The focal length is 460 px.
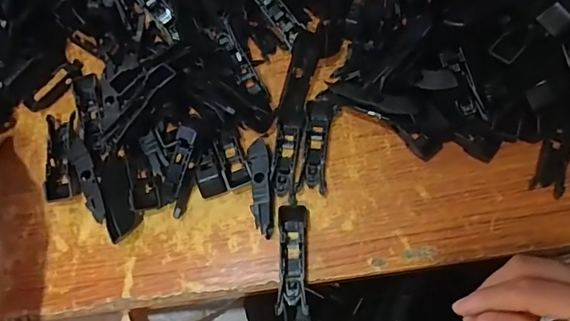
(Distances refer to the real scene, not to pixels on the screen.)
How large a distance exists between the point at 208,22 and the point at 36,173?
16.8 cm

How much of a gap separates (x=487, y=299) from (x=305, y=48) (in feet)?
0.694

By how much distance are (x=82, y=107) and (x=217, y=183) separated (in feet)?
0.395

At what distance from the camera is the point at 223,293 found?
30.7cm

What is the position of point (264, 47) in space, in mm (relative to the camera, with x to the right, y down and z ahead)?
(-16, -89, 365)

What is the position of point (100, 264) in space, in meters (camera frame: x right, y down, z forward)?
(-0.125, 0.070, 0.320)

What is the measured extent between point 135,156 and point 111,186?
26 mm

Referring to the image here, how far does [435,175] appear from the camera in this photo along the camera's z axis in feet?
1.056

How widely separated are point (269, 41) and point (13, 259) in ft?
0.788

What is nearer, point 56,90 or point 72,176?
point 72,176

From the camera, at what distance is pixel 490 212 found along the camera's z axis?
31.0 centimetres

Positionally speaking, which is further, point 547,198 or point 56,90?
point 56,90

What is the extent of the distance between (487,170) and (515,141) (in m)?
0.031

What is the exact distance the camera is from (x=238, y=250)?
31.5cm

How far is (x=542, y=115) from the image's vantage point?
302 millimetres

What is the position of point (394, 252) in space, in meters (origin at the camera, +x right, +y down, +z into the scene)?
(0.073, 0.061, 0.306)

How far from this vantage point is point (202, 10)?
0.357 m

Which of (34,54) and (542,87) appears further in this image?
(34,54)

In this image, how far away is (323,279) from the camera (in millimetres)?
306

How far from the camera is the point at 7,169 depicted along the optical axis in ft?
1.134

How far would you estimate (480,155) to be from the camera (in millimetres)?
322
